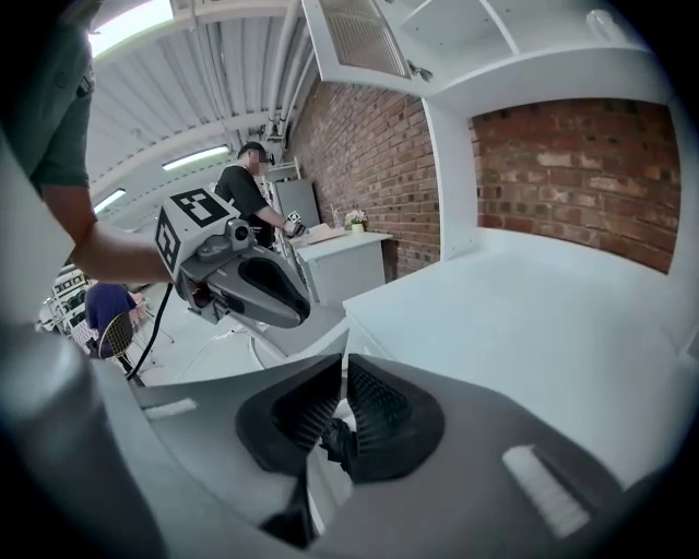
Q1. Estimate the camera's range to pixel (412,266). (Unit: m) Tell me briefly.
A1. I'd say 1.047 meters.

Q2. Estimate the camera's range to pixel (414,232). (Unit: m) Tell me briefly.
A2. I'd say 0.930 meters.

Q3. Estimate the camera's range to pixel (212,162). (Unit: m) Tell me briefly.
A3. I'd say 2.730 meters.

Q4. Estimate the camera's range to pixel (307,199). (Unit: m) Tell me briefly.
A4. I'd say 2.159 meters.

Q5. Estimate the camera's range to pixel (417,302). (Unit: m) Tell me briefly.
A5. I'd say 0.340 meters.

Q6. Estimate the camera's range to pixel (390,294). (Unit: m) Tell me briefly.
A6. I'd say 0.387 meters.

